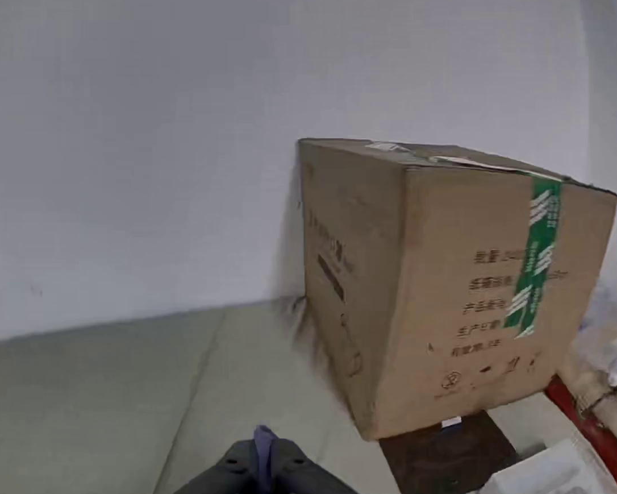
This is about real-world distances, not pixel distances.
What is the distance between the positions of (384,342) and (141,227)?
76.8 centimetres

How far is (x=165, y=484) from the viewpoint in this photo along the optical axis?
425 mm

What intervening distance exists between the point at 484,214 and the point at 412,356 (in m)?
0.24

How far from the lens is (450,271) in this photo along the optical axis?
0.43 m

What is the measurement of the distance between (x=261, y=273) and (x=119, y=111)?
0.66m

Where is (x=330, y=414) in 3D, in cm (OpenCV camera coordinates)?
(5.3, 34.1, 60.6)

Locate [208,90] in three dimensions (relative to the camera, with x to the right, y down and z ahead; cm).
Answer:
(-25.7, -44.4, 81.0)

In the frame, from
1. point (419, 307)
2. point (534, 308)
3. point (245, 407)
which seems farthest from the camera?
point (245, 407)

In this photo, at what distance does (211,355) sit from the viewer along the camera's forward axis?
791 millimetres

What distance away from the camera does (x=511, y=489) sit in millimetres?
357

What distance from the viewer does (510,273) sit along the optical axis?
18.06 inches

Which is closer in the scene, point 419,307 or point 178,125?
point 419,307

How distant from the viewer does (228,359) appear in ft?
2.53

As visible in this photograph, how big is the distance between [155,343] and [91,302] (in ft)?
1.02

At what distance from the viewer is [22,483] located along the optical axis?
346mm

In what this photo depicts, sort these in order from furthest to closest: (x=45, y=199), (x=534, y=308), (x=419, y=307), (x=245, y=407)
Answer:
(x=45, y=199), (x=245, y=407), (x=534, y=308), (x=419, y=307)

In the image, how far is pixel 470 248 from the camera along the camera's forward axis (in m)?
0.43

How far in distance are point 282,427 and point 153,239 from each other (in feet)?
2.18

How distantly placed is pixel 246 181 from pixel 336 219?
361 mm

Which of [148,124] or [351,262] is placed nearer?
[351,262]

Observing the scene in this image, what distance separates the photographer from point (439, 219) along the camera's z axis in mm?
404

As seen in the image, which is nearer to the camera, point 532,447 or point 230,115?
point 532,447

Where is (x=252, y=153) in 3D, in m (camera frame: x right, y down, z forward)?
(-0.153, -0.271, 0.903)
